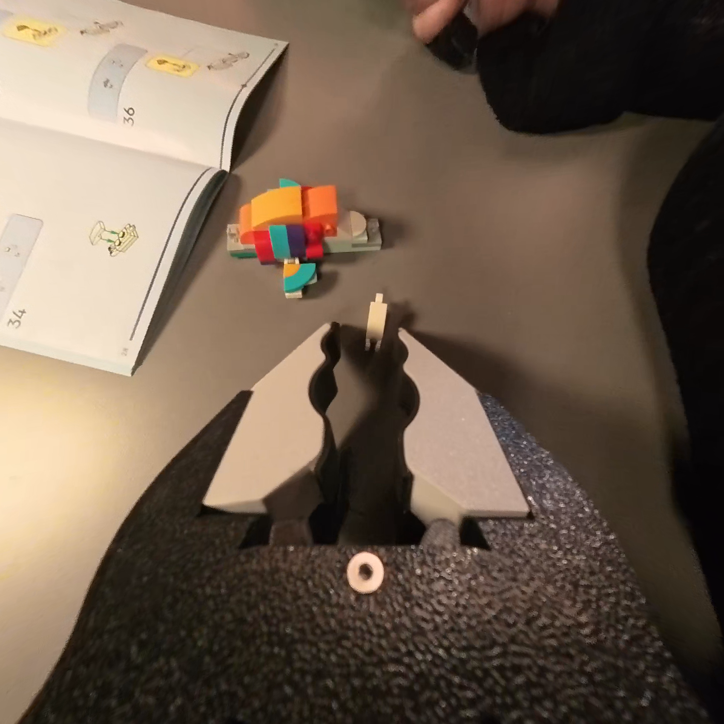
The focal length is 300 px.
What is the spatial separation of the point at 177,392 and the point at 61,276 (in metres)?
0.084

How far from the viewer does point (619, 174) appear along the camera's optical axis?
19.5cm

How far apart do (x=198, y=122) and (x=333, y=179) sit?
3.25 inches

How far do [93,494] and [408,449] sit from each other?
13.9 cm

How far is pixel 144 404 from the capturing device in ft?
0.457

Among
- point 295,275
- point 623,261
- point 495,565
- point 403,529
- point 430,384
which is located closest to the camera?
point 495,565

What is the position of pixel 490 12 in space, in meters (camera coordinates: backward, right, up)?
(-0.196, 0.083, 0.226)

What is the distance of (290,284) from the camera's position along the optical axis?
0.490ft

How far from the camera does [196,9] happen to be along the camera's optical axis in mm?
220

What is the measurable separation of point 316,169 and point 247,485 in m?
0.186

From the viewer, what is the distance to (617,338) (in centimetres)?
16.1

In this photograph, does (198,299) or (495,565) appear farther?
(198,299)

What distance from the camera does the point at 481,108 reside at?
0.217 metres

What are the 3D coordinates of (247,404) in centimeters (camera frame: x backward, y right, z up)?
(-8.9, -3.4, -1.2)

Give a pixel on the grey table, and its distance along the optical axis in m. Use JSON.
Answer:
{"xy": [470, 235], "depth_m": 0.176}

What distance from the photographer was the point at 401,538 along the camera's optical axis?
0.129 m

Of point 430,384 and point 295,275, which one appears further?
point 295,275

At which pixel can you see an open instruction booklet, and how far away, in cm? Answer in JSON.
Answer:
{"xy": [98, 196], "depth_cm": 15.9}

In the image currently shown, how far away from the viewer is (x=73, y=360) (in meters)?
0.143
